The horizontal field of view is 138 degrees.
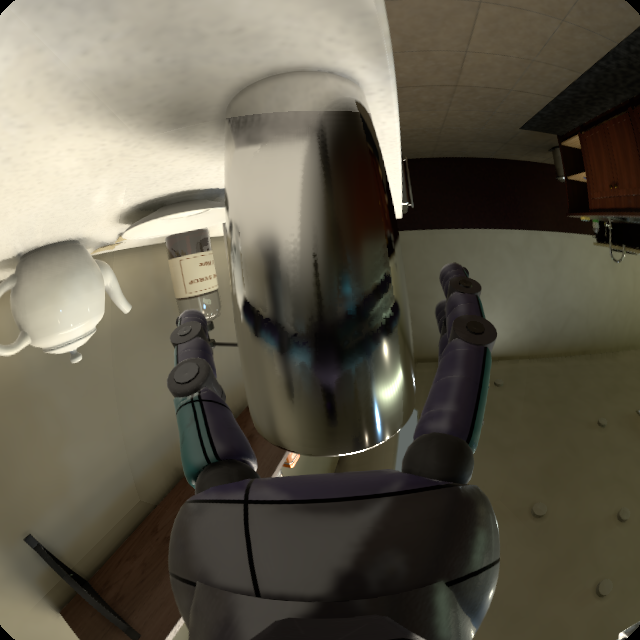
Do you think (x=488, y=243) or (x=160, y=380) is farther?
(x=488, y=243)

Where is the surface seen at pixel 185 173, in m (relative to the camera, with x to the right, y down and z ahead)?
(-0.094, -0.102, 0.150)

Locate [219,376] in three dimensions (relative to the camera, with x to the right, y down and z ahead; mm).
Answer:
(-316, 178, 786)

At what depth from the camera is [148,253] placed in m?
0.532

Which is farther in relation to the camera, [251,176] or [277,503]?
[251,176]

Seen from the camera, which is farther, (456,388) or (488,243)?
(488,243)

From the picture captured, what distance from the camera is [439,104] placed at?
1334 mm

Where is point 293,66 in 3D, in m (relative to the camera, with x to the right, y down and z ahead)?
(-0.009, -0.085, 0.061)

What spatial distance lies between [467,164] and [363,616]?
12.292ft

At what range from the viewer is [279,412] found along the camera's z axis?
0.306ft

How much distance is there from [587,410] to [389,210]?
354.7 cm

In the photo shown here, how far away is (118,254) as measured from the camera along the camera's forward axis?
451mm

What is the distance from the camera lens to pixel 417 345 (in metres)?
3.581

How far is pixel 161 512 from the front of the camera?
1.481ft

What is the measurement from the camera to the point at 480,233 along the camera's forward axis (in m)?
2.849

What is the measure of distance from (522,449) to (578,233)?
9.827ft

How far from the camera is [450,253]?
3060 millimetres

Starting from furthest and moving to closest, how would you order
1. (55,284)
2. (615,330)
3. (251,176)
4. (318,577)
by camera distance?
(615,330), (55,284), (251,176), (318,577)

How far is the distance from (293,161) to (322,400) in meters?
0.077

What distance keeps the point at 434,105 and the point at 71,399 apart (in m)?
2.373

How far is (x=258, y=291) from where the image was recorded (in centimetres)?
8.4

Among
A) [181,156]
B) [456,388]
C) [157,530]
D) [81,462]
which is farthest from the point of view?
[157,530]

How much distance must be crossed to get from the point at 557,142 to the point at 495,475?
3189mm
